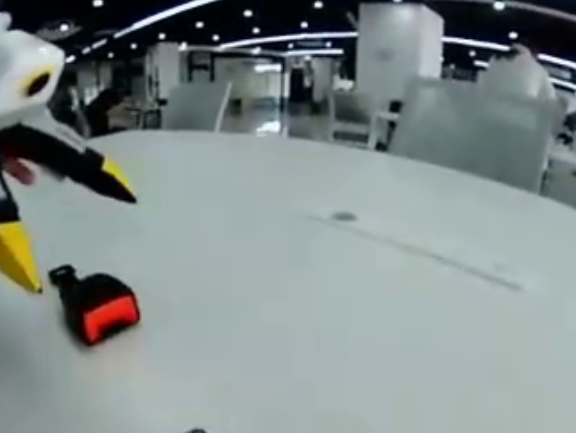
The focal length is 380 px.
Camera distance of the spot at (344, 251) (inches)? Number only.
16.1
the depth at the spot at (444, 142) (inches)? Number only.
39.2
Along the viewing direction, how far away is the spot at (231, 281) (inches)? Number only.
13.2
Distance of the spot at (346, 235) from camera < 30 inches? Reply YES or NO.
YES
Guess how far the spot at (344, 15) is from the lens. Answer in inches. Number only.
223.9
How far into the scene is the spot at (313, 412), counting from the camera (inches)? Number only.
7.6
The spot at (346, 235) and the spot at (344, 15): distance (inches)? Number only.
249.4
